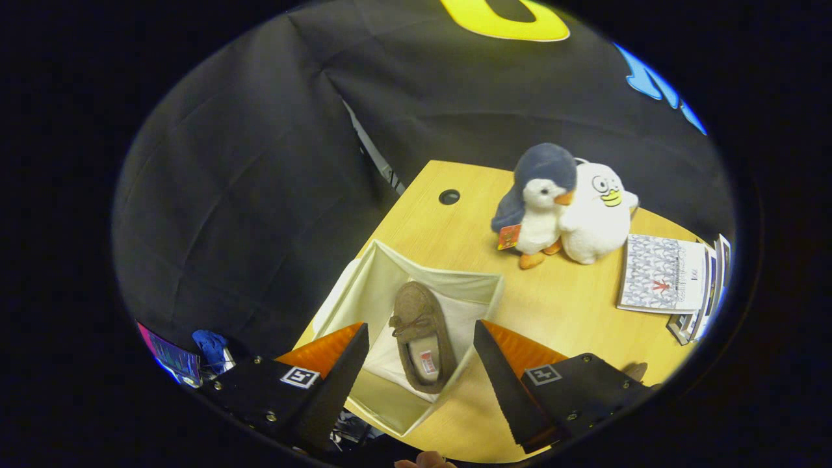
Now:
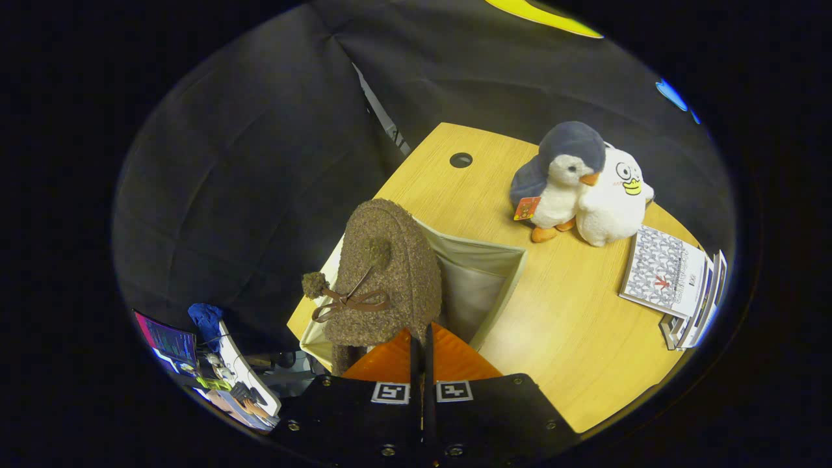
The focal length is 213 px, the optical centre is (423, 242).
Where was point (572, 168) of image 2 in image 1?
[544, 191]
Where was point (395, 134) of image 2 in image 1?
[391, 174]
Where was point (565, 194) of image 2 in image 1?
[544, 217]
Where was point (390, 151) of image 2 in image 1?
[386, 192]
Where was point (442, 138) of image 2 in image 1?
[431, 177]
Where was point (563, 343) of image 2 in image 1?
hidden
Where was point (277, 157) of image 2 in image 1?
[278, 197]
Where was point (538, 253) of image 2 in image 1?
[528, 279]
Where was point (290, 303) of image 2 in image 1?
[293, 338]
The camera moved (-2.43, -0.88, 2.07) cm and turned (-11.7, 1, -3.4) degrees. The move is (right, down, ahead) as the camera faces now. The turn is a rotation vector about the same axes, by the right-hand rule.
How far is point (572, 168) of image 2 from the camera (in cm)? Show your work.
Match in image 1: (544, 191)
Lens distortion: too large to triangulate
Depth by eye ≈ 19.5 cm
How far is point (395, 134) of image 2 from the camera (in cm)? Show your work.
Match in image 1: (391, 174)
Lens distortion: too large to triangulate
Depth by eye ≈ 101.2 cm
